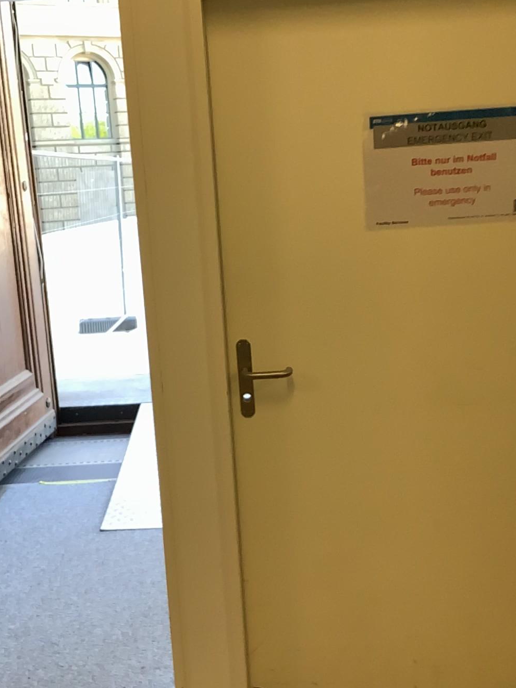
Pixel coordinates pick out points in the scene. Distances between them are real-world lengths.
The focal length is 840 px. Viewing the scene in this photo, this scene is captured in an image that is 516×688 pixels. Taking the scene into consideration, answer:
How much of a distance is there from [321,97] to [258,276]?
485 mm

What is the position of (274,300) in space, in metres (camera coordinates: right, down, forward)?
(0.04, -0.12, 2.21)

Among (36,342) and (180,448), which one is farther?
(36,342)

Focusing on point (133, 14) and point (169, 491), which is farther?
point (169, 491)

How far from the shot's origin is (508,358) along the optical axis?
2253 mm

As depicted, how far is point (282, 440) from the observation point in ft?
7.51

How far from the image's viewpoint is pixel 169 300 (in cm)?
211

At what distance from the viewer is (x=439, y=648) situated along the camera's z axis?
7.94 ft

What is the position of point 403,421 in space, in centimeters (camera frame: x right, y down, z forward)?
(39, 21, 228)

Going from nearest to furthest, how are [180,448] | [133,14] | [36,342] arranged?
1. [133,14]
2. [180,448]
3. [36,342]

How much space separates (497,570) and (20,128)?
338 cm

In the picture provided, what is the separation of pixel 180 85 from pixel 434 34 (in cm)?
65

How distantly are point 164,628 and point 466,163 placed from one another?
5.54ft

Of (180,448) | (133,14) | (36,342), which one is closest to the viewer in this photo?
(133,14)

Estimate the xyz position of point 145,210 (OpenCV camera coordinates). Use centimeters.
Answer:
(-28, -33, 206)

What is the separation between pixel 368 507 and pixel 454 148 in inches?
39.0

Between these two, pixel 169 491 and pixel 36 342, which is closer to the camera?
pixel 169 491

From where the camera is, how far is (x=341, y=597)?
7.82ft

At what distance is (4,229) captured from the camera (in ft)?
14.5

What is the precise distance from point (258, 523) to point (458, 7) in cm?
145

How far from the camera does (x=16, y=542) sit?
3614mm

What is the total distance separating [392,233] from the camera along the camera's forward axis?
2.18 m

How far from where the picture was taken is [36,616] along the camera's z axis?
2.98 meters
